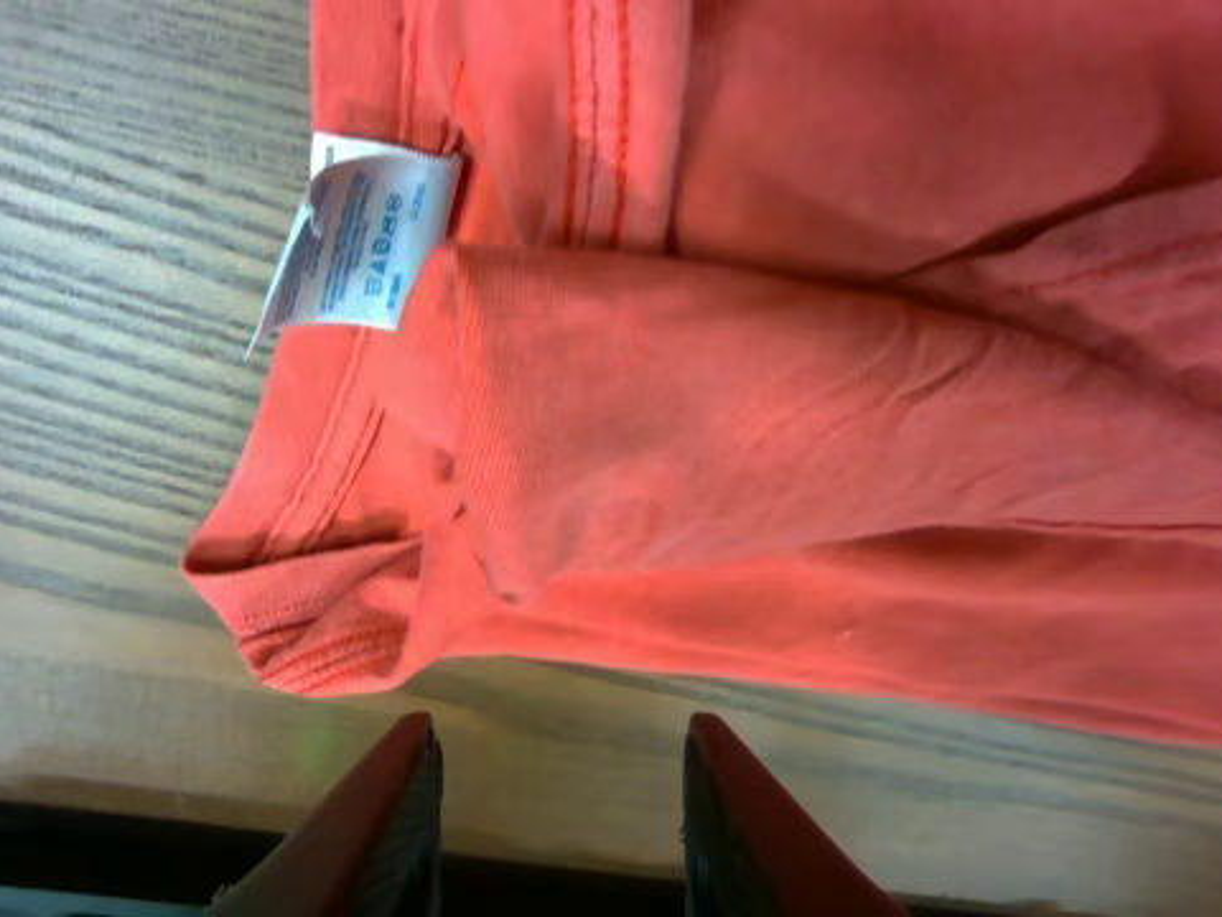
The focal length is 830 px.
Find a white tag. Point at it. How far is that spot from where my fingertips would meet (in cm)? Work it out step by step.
Where the fingertips would meet: at (560, 753), depth ≈ 9.5 cm
White tag: at (372, 215), depth ≈ 13.8 cm
Ahead = object depth - fingertip depth = 13.8 - 9.5 = 4.3 cm
Right of the fingertips ≈ -3.2 cm
Down from the fingertips ≈ -7.5 cm
Total distance = √(ahead² + right² + down²) = √(4.3² + (-3.2)² + (-7.5)²) = 9.2 cm
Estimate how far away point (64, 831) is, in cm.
27.0
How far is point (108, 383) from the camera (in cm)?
16.8
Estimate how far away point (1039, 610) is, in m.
0.218
